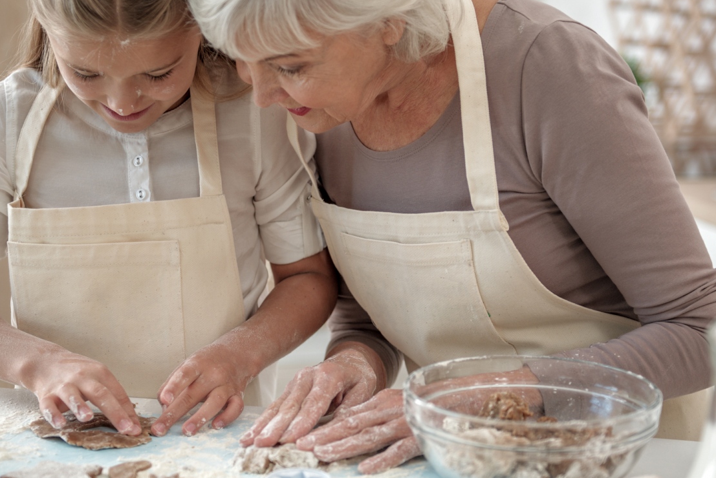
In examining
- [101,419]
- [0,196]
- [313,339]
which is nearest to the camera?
[101,419]

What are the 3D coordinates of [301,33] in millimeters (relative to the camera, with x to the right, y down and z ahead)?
(-70, -258, 1158)

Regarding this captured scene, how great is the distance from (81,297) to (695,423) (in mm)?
998

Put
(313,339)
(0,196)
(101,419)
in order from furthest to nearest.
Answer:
1. (313,339)
2. (0,196)
3. (101,419)

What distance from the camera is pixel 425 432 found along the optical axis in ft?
3.24

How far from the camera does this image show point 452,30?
4.29ft

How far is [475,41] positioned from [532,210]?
0.25 meters

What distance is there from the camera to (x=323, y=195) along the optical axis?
1524 millimetres

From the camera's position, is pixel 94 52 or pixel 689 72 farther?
pixel 689 72

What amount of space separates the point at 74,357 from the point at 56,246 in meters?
0.22

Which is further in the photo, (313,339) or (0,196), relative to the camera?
(313,339)

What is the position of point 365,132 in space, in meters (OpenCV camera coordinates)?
(0.01, -0.17, 1.44)

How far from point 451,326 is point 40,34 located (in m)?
0.79

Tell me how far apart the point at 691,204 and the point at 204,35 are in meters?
2.00

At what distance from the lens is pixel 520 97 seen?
4.18ft

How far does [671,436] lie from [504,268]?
385mm

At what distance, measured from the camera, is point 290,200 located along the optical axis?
1.53 meters

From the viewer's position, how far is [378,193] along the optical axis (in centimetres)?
141

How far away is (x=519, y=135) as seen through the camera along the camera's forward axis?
1.28 meters

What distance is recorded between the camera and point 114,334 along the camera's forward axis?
1.50 metres

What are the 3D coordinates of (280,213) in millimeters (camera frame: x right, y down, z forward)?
(-130, -42, 1535)

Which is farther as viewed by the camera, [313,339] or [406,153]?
[313,339]

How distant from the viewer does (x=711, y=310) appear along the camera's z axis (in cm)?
123
